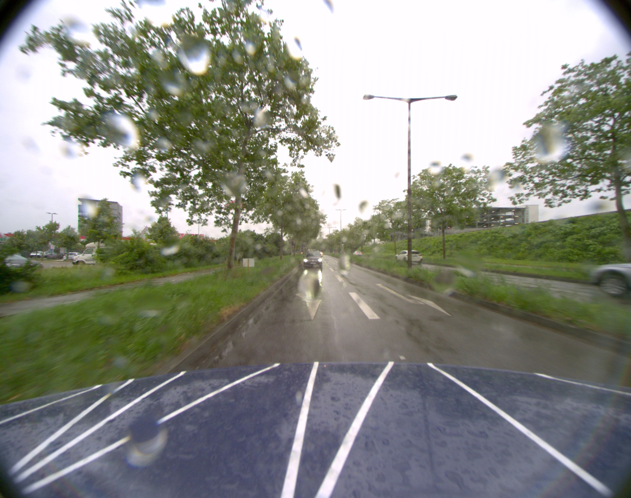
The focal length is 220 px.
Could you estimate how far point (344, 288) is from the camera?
31.9 ft

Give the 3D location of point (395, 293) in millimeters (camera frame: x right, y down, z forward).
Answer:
(2950, 1568, 8302)

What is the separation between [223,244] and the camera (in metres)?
26.1

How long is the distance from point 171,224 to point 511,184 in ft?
110

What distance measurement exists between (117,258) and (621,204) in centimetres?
2610

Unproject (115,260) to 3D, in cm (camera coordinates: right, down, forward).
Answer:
(-1168, 54, 1285)

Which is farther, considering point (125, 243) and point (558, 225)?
point (558, 225)

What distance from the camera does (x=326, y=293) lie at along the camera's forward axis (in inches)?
335

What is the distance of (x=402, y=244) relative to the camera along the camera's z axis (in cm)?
7755

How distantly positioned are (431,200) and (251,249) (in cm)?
2542

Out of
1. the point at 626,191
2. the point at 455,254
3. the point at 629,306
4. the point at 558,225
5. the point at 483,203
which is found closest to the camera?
the point at 629,306

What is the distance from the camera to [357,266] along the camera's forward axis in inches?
830

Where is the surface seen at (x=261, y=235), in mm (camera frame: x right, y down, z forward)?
(-9686, -2756, 38701)

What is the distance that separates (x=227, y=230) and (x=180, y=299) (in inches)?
326

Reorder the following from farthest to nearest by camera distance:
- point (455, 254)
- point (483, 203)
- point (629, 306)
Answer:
point (455, 254) > point (483, 203) > point (629, 306)

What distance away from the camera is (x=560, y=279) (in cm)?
1132

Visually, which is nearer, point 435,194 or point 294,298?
point 294,298

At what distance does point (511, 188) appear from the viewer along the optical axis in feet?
49.6

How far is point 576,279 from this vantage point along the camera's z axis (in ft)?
34.9

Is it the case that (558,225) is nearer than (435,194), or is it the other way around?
(435,194)

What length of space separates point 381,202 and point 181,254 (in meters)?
33.1

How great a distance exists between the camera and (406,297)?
24.8 ft

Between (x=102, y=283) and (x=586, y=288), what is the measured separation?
22794 mm
